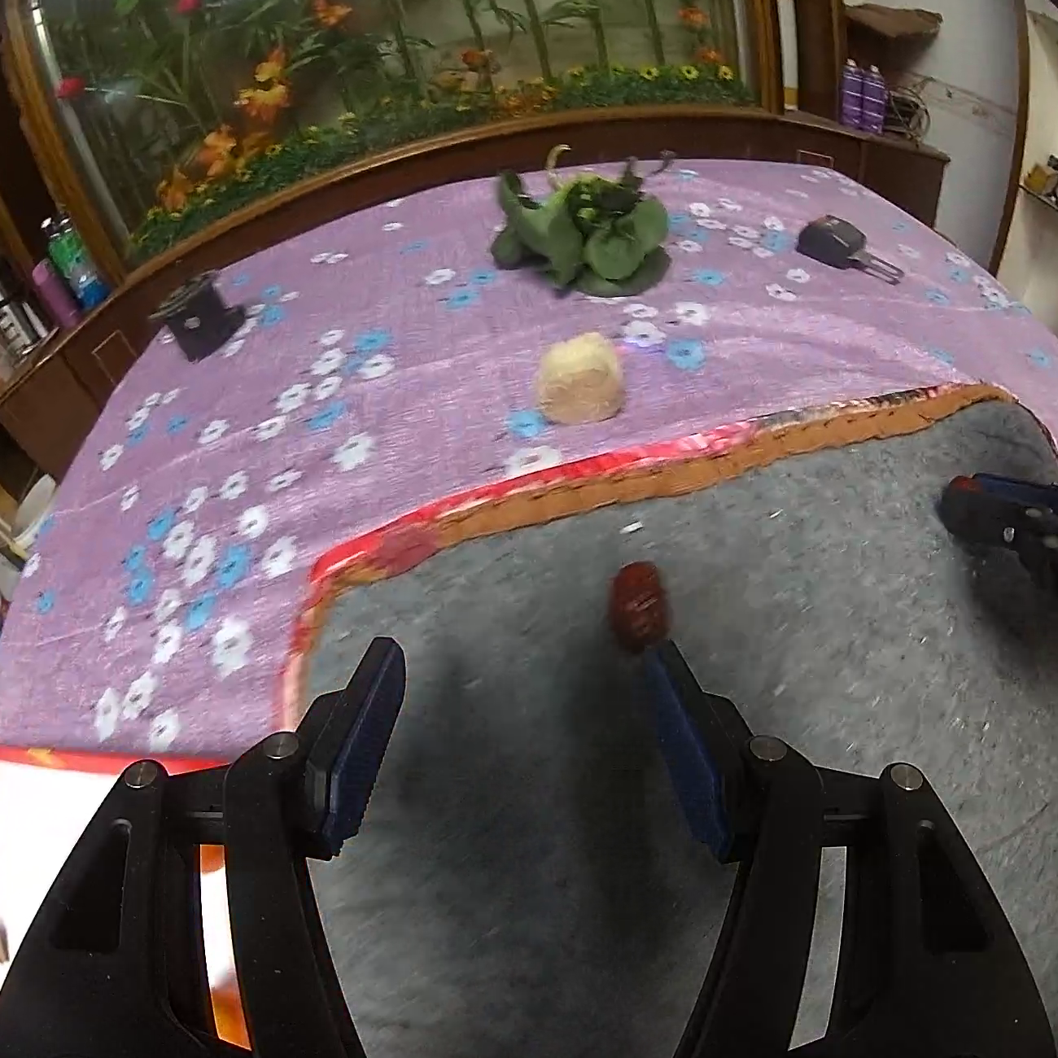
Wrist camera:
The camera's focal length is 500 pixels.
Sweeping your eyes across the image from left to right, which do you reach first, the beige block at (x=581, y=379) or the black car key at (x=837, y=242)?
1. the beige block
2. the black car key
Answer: 1
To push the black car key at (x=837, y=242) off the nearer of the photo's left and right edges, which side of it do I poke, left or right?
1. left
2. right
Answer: 1
